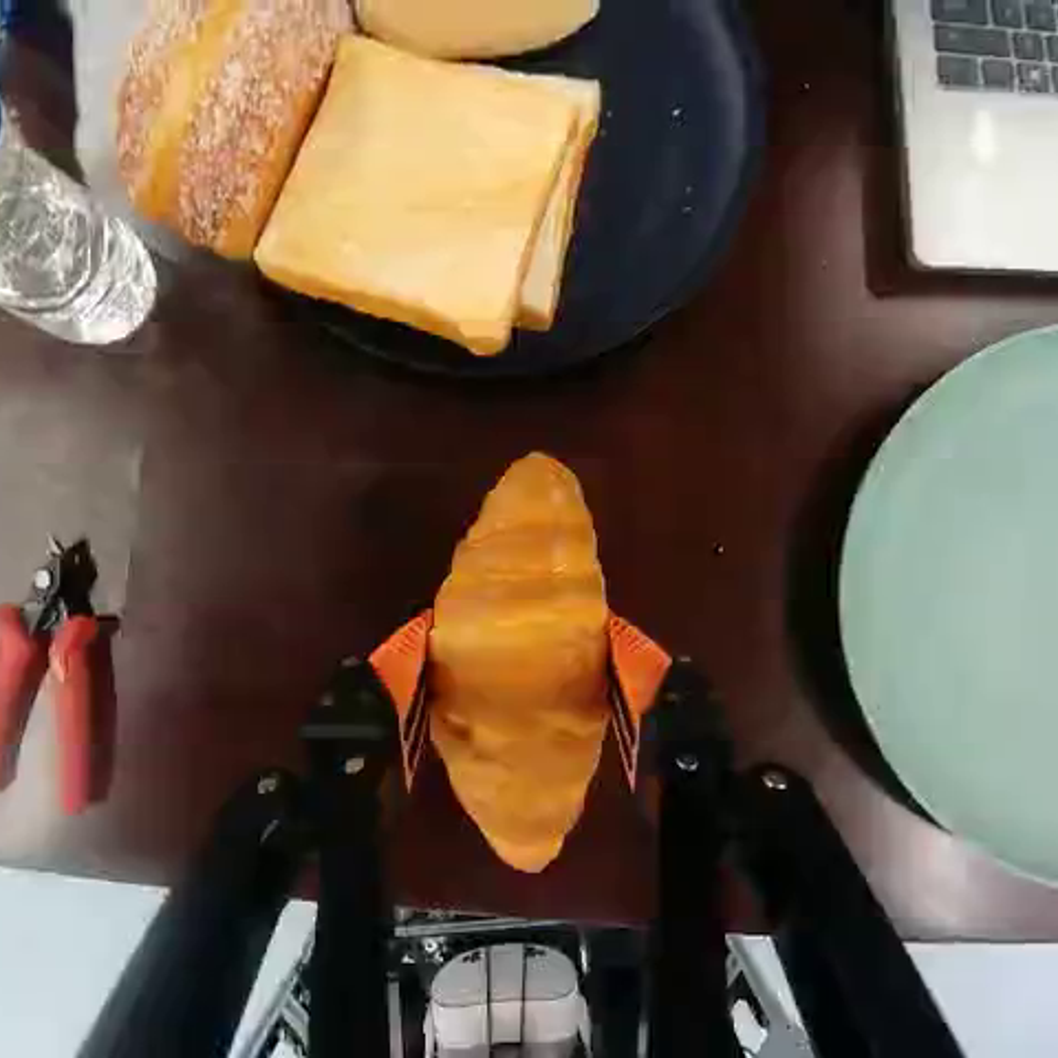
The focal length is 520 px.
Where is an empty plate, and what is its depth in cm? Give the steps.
Position in the image: (1045, 594)
Edges: (1018, 333), (1018, 873)
Span in the image = 873 - 333 = 540 px
Real span ≈ 23.9 cm
Depth = focal length × real span / span in the image = 520 × 23.9 / 540 = 23.0 cm
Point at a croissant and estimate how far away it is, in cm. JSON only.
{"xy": [523, 638], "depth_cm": 15.5}
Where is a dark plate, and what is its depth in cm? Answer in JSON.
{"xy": [684, 199], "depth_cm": 24.6}
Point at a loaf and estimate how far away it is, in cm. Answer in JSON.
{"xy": [223, 122], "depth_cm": 18.9}
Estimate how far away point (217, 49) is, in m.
0.184
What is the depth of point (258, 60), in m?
0.190
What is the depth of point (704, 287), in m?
0.249
